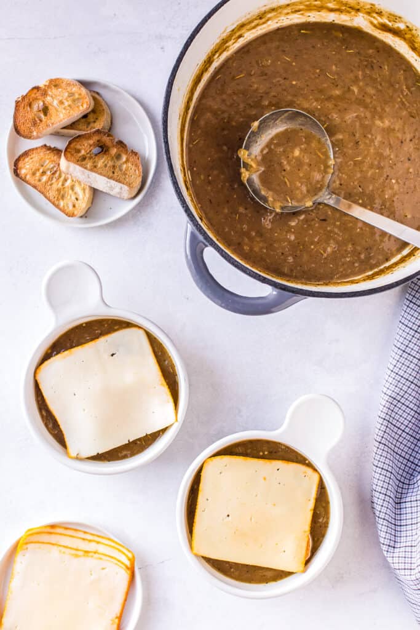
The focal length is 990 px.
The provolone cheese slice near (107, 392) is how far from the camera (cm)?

roughly 83.2 centimetres

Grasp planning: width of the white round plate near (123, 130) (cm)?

roughly 12.5 centimetres

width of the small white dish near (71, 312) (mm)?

roughly 123 millimetres

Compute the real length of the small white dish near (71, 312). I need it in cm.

roughly 17.8 centimetres

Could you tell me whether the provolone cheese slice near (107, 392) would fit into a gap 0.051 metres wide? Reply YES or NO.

NO

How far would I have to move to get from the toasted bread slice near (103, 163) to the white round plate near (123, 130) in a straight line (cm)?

roughly 5.0 centimetres

